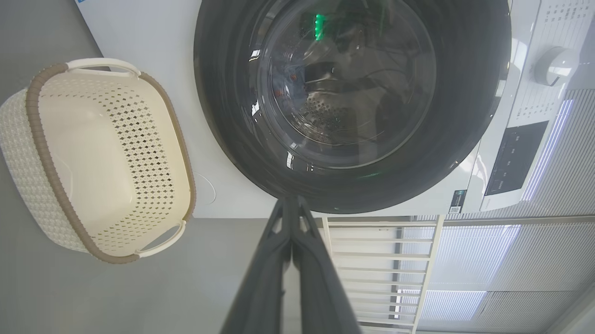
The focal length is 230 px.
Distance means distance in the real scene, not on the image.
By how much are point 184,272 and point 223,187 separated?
0.933 ft

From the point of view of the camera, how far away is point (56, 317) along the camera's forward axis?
32.4 cm

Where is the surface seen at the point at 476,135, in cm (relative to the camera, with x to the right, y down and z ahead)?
(27.2, -4.1, 33.6)

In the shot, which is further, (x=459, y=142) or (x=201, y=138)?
(x=201, y=138)

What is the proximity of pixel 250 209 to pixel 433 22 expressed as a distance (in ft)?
1.710

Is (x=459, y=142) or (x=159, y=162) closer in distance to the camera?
(x=459, y=142)

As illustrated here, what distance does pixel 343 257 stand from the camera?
1.648m

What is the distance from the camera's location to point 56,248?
0.339 metres

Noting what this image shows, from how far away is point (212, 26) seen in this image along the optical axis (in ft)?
1.123

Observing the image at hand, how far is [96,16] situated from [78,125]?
0.201 metres

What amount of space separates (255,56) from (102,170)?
368 millimetres

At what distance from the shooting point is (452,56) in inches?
12.76

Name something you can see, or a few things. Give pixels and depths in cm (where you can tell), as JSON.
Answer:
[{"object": "white rack", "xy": [381, 260]}, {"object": "door", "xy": [223, 93], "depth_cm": 39.3}]

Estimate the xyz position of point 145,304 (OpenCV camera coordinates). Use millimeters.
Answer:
(-332, 314, 484)

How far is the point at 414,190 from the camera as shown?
406 millimetres

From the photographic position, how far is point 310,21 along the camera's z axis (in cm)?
36.7

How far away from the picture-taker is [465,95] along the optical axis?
32.6 centimetres

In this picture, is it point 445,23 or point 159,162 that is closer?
point 445,23
